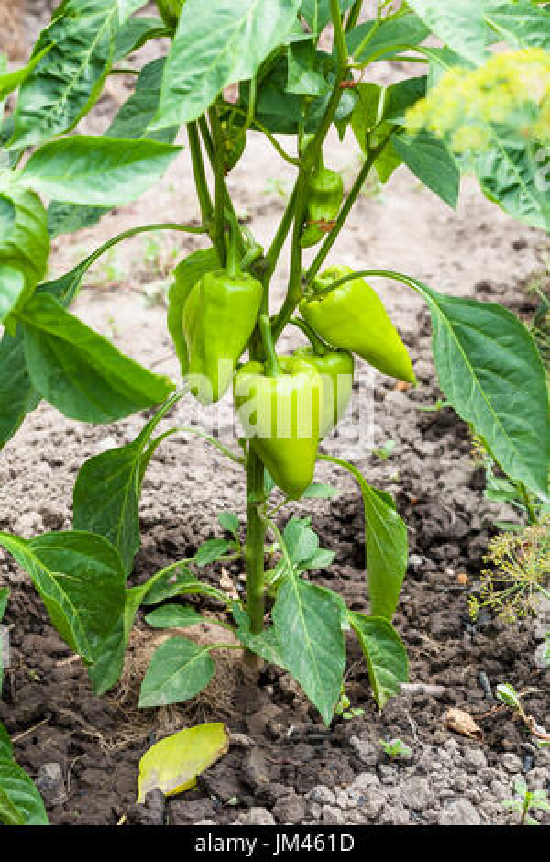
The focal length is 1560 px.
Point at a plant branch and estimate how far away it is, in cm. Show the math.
Position in the image: (345, 209)
Edge pixels: (308, 283), (385, 138)
Size in the image = √((385 − 308)² + (283 − 138)²) = 164 px
Real size ≈ 10.3 cm
Distance from the camera = focal length × real size ÷ size in the image = 1560 × 10.3 ÷ 164 = 98.0 cm
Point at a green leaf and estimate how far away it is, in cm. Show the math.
Position in the image: (116, 490)
Edge pixels: (103, 536), (175, 395)
Size in the image = √((175 − 103)² + (536 − 395)²) = 158 px
Real size ≈ 10.5 cm
Distance from the camera = focal length × real size ÷ size in the image = 1560 × 10.5 ÷ 158 = 103.7 cm
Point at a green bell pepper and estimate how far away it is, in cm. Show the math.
Position in the image: (281, 419)
Edge pixels: (277, 358), (297, 497)
Size in the image = √((297 − 277)² + (497 − 358)²) = 140 px
Real size ≈ 8.7 cm
Distance from the camera = focal length × real size ÷ size in the image = 1560 × 8.7 ÷ 140 = 96.9 cm
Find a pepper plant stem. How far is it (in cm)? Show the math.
Position in the image: (255, 545)
Edge pixels: (252, 450), (255, 633)
Size in the image = √((255 − 252)² + (633 − 450)²) = 183 px
Real size ≈ 12.7 cm
Distance from the camera = focal length × real size ÷ size in the image = 1560 × 12.7 ÷ 183 = 108.3 cm
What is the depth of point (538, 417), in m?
0.926
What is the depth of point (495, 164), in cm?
83.1
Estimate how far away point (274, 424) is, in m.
0.955
